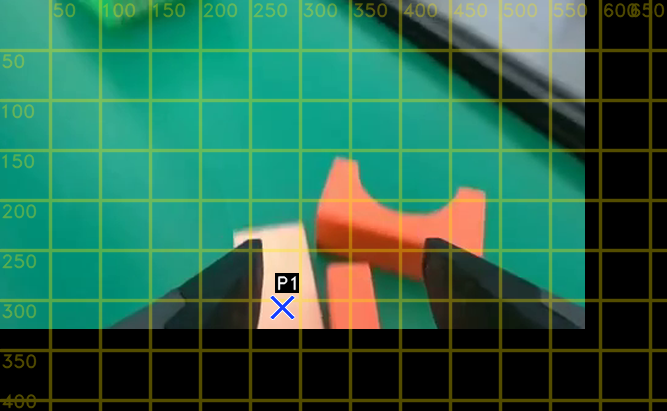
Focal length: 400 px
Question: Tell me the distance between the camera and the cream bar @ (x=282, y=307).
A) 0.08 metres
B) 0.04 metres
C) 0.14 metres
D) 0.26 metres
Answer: C)

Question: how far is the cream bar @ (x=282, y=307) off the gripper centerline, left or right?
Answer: left 0.02 metres

